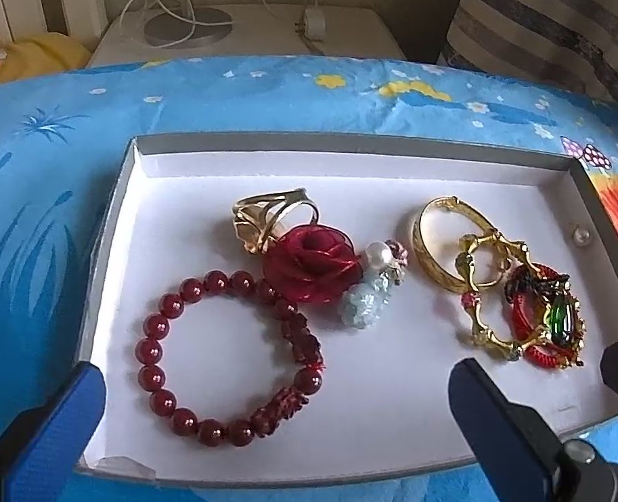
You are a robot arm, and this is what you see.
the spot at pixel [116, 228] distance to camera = 18 centimetres
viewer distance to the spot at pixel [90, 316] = 15 centimetres
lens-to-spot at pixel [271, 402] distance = 16 centimetres
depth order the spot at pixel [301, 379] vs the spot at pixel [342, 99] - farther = the spot at pixel [342, 99]
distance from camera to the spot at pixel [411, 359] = 19 centimetres
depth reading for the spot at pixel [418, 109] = 29 centimetres
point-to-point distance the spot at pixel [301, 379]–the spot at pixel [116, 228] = 11 centimetres
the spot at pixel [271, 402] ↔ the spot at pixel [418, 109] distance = 24 centimetres
